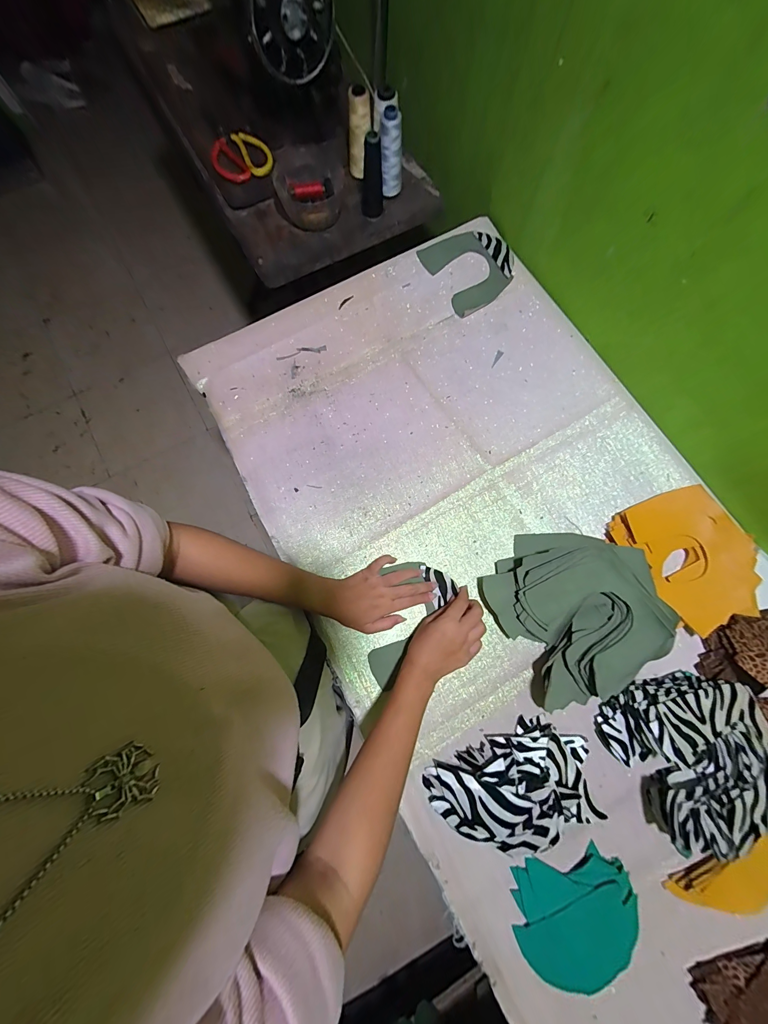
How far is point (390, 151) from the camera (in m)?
0.575
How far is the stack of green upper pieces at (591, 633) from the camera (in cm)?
44.9
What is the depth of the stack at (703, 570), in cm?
47.5
